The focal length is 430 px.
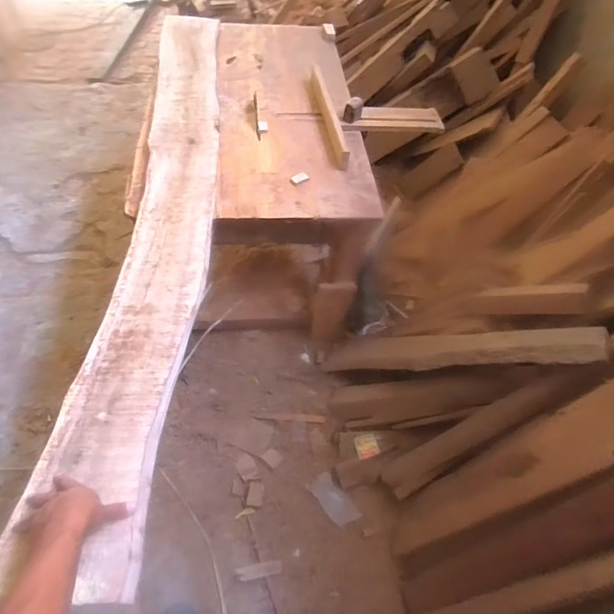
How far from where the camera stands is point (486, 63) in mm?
2152

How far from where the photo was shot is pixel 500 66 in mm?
2213

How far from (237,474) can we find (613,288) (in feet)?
4.309

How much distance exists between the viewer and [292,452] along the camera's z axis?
149.0 cm

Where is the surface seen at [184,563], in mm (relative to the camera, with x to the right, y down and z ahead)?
(-374, 785, 1302)

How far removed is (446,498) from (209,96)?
145.4 centimetres

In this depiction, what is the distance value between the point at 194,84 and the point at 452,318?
1.228m

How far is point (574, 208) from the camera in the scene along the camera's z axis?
1.579 meters

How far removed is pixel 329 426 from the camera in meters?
1.535

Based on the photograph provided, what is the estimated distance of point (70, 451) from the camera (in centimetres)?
69.9

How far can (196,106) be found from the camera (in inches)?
53.02

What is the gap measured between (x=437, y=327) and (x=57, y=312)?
156.3 centimetres

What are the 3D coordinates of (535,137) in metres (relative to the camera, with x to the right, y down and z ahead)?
(0.999, -0.740, 1.860)

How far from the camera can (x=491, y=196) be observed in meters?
2.163

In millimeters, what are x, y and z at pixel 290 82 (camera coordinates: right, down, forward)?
(-59, -823, 1561)

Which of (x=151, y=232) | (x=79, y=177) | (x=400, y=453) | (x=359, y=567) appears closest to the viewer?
(x=151, y=232)

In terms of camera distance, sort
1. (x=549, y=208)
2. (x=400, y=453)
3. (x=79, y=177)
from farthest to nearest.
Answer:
1. (x=79, y=177)
2. (x=549, y=208)
3. (x=400, y=453)

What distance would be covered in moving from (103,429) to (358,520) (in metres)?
0.956

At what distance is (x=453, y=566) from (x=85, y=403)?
1.072 metres

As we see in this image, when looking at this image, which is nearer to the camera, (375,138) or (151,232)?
(151,232)

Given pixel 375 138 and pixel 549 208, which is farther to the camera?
pixel 375 138

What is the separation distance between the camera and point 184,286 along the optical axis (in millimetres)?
925

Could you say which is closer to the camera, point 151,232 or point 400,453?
point 151,232
